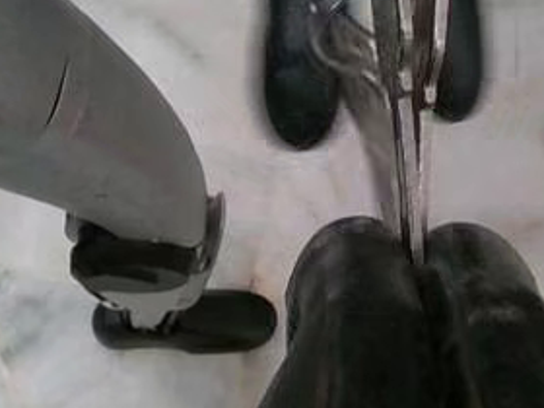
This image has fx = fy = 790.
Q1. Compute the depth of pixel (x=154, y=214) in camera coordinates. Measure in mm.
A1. 448 mm

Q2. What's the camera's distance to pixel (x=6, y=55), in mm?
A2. 311 mm

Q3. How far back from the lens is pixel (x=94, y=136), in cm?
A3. 36.3 cm

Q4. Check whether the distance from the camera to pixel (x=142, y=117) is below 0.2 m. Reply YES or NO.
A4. NO

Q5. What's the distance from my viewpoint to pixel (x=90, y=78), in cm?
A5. 35.0 cm

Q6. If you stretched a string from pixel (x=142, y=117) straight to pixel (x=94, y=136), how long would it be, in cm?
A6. 3.6 cm

